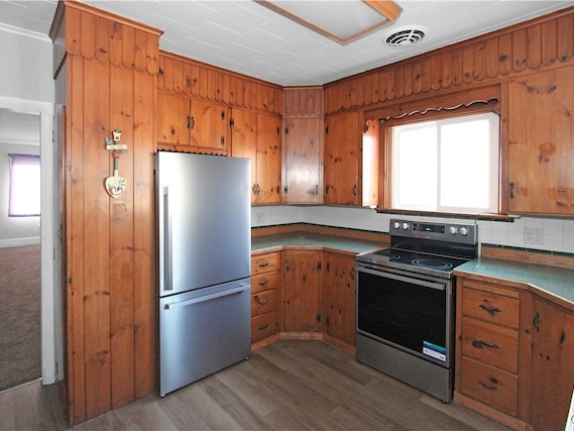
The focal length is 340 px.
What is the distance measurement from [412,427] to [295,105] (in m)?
2.92

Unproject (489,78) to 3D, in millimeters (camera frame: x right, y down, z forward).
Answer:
(1421, -961, 2347)

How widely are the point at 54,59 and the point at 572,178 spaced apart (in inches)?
136

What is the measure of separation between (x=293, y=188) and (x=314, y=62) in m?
1.23

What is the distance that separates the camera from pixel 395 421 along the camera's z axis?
2.06 metres

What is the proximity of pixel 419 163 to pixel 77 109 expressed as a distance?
2.73 m

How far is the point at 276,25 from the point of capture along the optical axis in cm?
225

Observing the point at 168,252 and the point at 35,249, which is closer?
the point at 168,252

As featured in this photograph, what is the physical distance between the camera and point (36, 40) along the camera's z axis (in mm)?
2349

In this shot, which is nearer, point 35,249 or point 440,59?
point 440,59

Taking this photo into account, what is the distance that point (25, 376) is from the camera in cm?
256

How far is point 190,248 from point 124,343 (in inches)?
29.3

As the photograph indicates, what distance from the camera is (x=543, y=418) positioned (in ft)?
5.77

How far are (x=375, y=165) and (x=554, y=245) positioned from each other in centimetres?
155

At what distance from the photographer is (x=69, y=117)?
2.00 meters

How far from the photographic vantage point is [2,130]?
21.3ft

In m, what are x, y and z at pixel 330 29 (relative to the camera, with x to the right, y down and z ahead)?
(0.29, -1.22, 2.21)

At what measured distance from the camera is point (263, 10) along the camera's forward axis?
6.75 feet

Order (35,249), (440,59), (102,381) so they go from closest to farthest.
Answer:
(102,381)
(440,59)
(35,249)

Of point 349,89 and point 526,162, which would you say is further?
point 349,89

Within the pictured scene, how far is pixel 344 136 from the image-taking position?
3.29m

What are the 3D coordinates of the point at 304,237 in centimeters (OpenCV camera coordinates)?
(19, 24, 359)

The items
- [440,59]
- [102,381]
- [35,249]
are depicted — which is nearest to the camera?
[102,381]
